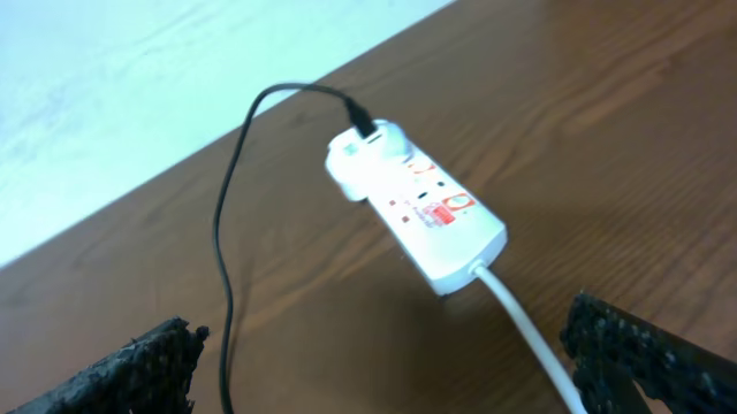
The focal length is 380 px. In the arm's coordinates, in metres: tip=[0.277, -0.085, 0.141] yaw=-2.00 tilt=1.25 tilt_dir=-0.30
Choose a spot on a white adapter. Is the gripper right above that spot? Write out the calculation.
White adapter: at (449, 231)
Spot straight below the gripper: below the image
Gap right in the image: about 0.017 m
Gap up in the image: about 0.130 m
Image right, in the arm's axes = (cos(yaw), sin(yaw)) = (cos(-2.00), sin(-2.00)) = (-0.416, -0.909)
Image up, in the arm's axes = (-sin(yaw), cos(yaw)) = (0.909, -0.416)
Move = gap right * image right + gap up * image up = 0.017 * (-0.416, -0.909) + 0.130 * (0.909, -0.416) = (0.111, -0.070) m
Goal = tip + move = (0.277, -0.085) + (0.111, -0.070) = (0.388, -0.155) m
Length of the move = sqrt(0.111^2 + (-0.070)^2) = 0.131 m
Lined up (within 0.02 m)? 0.131 >= 0.02, so no
